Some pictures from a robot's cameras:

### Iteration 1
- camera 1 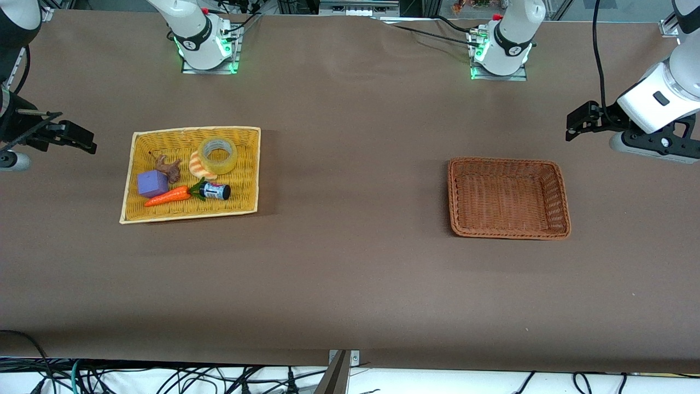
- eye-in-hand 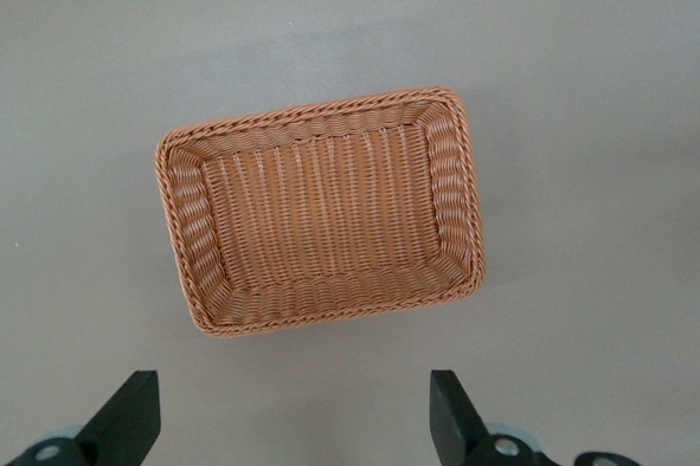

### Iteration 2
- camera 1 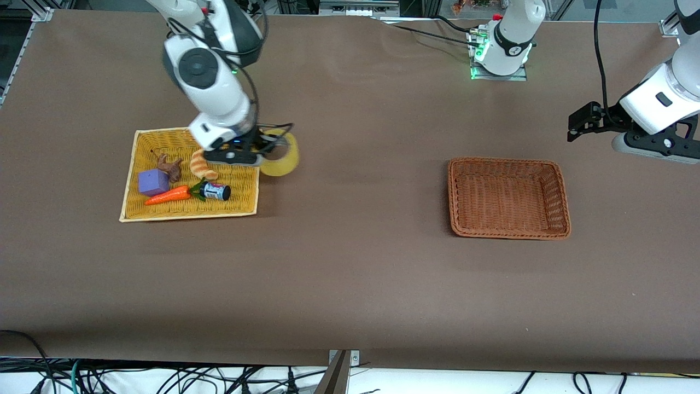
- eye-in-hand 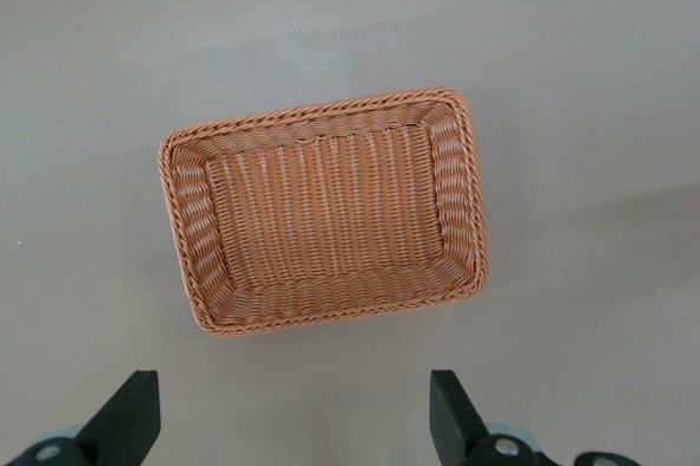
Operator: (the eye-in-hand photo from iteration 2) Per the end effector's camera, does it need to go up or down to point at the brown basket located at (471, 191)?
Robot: up
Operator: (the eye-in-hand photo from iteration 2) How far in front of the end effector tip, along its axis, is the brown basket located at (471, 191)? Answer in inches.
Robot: 13.6
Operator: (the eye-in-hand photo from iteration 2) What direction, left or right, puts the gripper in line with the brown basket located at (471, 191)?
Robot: right
